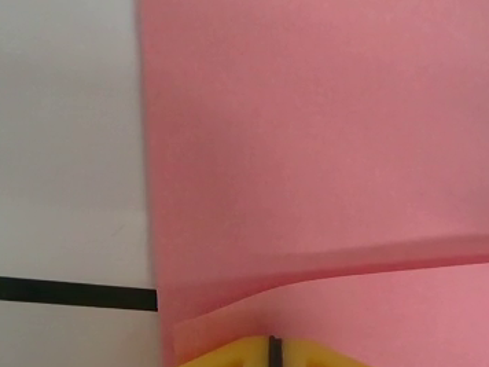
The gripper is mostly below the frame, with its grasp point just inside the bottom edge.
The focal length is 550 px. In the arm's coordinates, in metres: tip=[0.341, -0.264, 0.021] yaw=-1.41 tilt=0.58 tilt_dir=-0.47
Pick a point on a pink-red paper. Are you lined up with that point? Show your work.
Pink-red paper: pixel (397, 178)
Spot straight below the gripper: (254, 346)
Error right in the picture ≈ 0.030 m
Error up in the picture ≈ 0.032 m
Picture right, in the arm's axes = (cos(yaw), sin(yaw)) = (cos(-1.41), sin(-1.41)) = (0.160, -0.987)
Picture up, in the arm's axes = (-sin(yaw), cos(yaw)) = (0.987, 0.160)
Move = error right * picture right + error up * picture up = 0.030 * (0.160, -0.987) + 0.032 * (0.987, 0.160) = (0.036, -0.024) m
Target = tip + move = (0.341, -0.264) + (0.036, -0.024) = (0.377, -0.288) m
Length of the move = sqrt(0.036^2 + (-0.024)^2) = 0.043 m
Lined up (within 0.02 m)? 0.043 >= 0.02, so no
